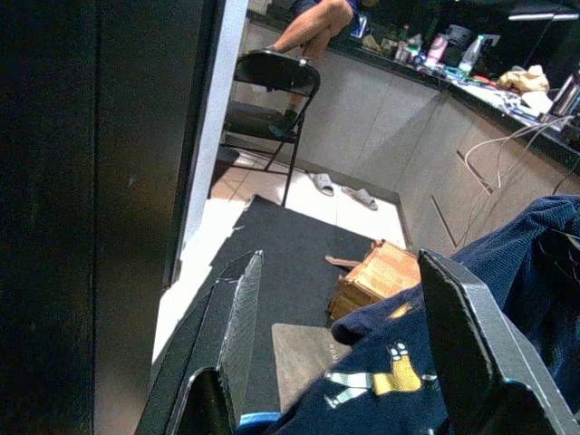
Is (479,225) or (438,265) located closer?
(438,265)

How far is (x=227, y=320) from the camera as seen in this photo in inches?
3.13

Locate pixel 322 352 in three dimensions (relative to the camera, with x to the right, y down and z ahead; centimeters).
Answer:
(9.0, 41.3, 113.8)

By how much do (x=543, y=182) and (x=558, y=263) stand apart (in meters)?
0.975

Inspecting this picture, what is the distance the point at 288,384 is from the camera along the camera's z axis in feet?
3.336

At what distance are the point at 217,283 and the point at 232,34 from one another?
1.021m

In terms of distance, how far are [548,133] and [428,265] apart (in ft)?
3.924

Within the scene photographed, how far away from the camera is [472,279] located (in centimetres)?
8.8

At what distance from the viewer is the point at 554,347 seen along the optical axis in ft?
0.690

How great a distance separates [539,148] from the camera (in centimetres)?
105.6

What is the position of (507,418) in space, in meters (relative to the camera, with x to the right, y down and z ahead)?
(0.040, 0.037, 0.068)

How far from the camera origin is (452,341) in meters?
0.085

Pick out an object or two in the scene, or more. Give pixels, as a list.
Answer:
- black folding chair [272, 86]
- dark floor mat [291, 245]

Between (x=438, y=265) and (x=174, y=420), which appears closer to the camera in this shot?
(x=174, y=420)

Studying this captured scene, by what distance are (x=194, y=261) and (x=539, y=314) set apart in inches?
46.83

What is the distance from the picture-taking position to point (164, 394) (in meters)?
0.068

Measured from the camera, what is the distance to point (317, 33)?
1530 millimetres

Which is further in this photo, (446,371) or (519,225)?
(519,225)
